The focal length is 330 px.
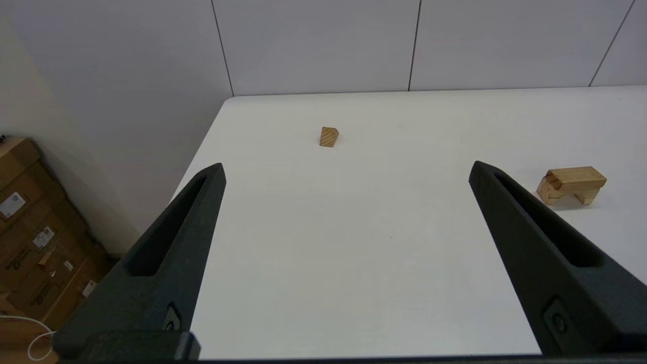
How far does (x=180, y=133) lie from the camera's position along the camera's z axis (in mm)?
809

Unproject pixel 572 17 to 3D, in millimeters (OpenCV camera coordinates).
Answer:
(480, -332, 634)

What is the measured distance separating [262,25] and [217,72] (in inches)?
5.68

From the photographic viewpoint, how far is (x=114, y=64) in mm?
696

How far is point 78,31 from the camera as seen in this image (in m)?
0.650

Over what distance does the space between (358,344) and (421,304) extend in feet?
0.262

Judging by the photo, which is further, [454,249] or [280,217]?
[280,217]

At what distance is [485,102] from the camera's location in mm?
684

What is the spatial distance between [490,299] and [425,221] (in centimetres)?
12.2

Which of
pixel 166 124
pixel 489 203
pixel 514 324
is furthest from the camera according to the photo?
pixel 166 124

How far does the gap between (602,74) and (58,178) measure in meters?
1.482

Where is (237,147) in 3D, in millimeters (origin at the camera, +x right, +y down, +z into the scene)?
(-161, -69, 577)

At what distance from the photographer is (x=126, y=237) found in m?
1.186

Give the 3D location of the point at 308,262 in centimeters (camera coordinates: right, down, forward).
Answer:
(-2.4, 9.0, 39.0)

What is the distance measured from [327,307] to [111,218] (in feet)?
3.523

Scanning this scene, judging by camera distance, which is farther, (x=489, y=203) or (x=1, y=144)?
(x=1, y=144)

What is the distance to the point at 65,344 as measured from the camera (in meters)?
0.060

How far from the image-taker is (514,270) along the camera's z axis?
9.8 cm

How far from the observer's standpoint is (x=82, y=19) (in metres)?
0.635

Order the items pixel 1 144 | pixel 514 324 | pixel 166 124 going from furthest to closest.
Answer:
pixel 1 144 → pixel 166 124 → pixel 514 324

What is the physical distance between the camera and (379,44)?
2.201ft

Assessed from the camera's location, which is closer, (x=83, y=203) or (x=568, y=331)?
(x=568, y=331)

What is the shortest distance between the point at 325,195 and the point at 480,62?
0.483m
